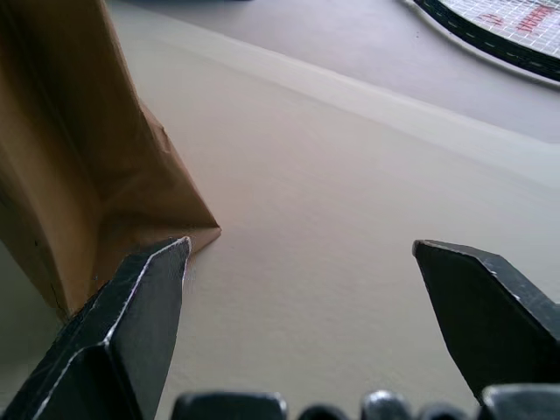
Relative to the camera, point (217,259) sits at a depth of 20.0 cm.
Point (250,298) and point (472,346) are 12.5 cm apart.
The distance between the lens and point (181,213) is 19.3 cm.
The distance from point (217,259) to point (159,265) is 12.2 cm.
